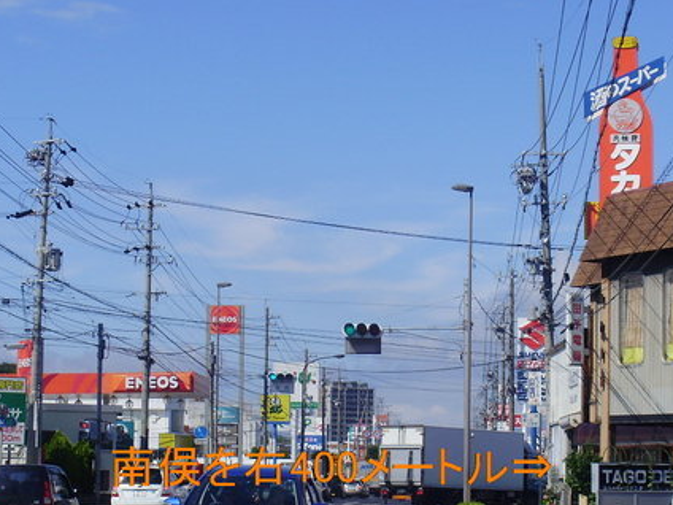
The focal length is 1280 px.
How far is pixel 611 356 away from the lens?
33203mm

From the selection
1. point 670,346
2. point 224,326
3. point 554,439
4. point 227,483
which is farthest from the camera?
point 224,326

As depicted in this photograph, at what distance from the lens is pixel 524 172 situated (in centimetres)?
4026

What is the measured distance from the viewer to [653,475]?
88.9 feet

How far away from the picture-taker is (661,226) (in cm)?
3084

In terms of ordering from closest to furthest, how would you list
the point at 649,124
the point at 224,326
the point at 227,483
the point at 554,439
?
the point at 227,483, the point at 649,124, the point at 554,439, the point at 224,326

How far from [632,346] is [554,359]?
85.3ft

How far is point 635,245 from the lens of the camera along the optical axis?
3174 cm

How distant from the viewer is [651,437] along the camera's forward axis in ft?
105

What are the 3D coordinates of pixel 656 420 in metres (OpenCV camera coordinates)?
(8.04, 4.21, 31.83)

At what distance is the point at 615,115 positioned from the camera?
3957 cm

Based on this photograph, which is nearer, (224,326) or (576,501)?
(576,501)

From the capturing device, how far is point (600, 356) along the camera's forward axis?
34.5m

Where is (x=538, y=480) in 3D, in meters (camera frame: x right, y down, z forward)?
(7.98, 8.98, 49.95)

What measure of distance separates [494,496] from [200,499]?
37866 mm

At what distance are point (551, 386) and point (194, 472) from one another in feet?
66.4

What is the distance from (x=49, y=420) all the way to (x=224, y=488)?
5976cm

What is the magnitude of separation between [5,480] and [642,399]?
15.7 m

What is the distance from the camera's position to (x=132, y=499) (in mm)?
40265

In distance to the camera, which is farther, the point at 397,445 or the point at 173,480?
the point at 397,445

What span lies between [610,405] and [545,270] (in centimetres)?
509

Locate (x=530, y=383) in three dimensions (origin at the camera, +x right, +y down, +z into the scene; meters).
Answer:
(10.40, 7.00, 67.94)

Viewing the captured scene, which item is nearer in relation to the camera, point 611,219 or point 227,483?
point 227,483
